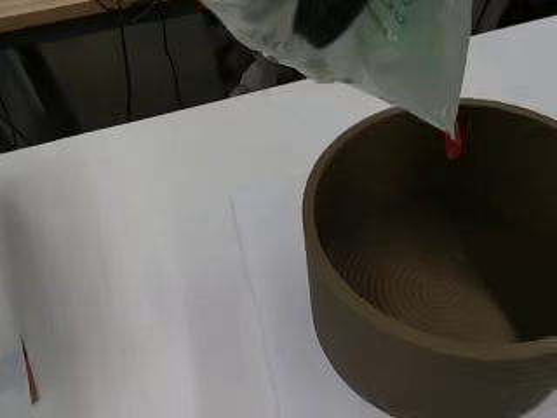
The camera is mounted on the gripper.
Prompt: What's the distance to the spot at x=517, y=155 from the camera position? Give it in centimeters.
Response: 34.5 cm or so.

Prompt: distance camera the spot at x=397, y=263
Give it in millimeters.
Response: It's roughly 384 mm from the lens.

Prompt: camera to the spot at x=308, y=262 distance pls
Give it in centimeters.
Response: 27.3 cm or so.

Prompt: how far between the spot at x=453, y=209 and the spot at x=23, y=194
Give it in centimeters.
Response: Around 46.1 cm.

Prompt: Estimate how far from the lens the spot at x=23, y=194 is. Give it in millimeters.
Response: Close to 593 mm.

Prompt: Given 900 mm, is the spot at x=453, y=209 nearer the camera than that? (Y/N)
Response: Y

